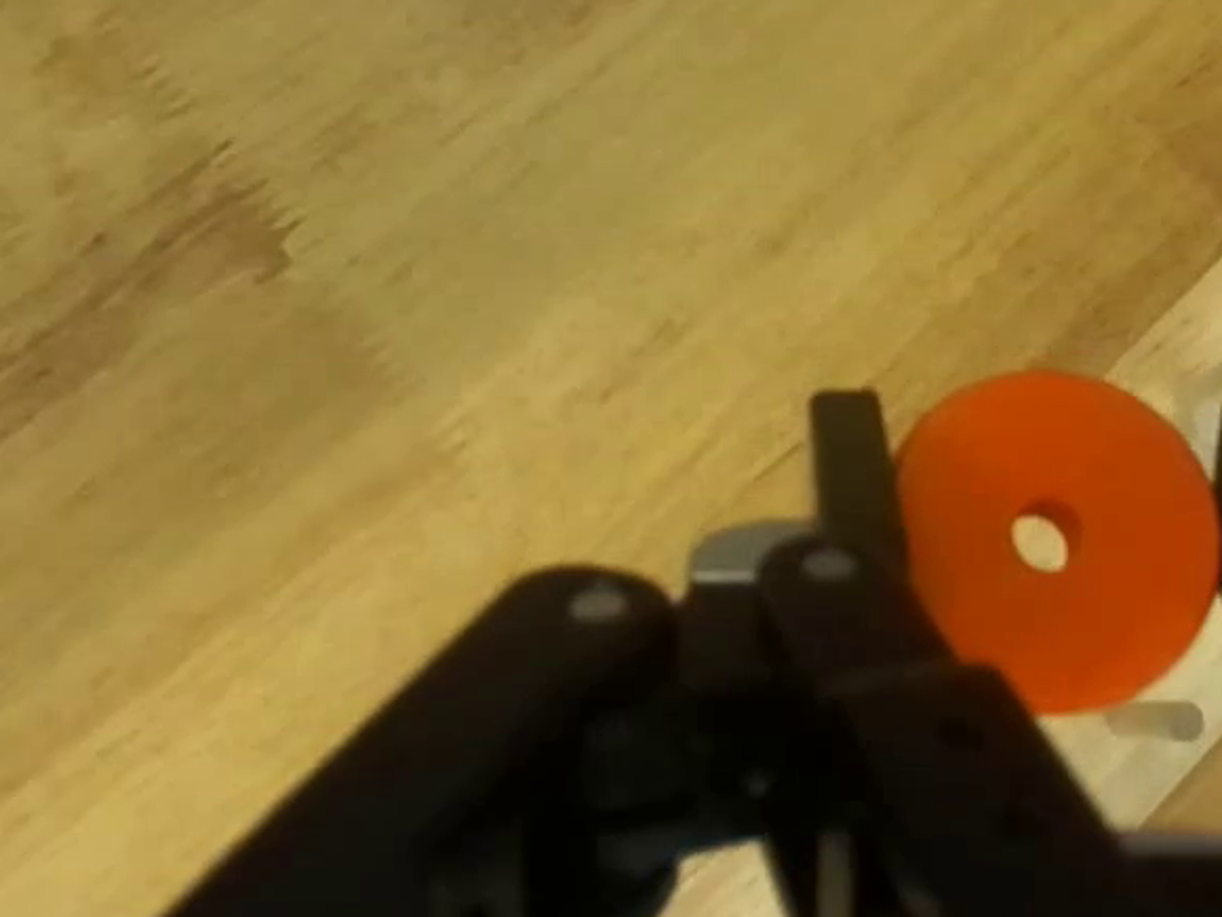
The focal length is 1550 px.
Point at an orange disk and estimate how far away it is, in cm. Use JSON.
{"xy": [1041, 445], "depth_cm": 17.2}
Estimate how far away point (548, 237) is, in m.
0.272
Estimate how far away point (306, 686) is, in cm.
25.0
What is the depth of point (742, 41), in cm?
28.5
